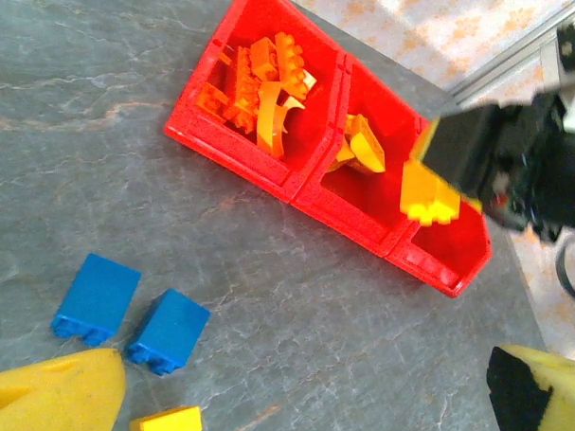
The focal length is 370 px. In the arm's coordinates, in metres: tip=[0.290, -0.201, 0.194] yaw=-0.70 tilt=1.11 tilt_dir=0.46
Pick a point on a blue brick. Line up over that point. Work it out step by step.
Blue brick: at (91, 312)
Where the gripper would land: (112, 405)
Error right in the picture ≈ -0.029 m
Error up in the picture ≈ 0.044 m
Picture right, in the arm's axes = (cos(yaw), sin(yaw)) = (cos(-0.70), sin(-0.70)) = (0.765, -0.644)
Picture up, in the arm's axes = (-sin(yaw), cos(yaw)) = (0.644, 0.765)
Move = error right × picture right + error up × picture up = -0.029 × (0.765, -0.644) + 0.044 × (0.644, 0.765) = (0.006, 0.052) m
Goal = tip + move = (0.290, -0.201) + (0.006, 0.052) = (0.296, -0.149) m
Distance to move = √(0.006² + 0.052²) = 0.052 m
Already lined up (within 0.02 m)? 0.052 ≥ 0.02, so no
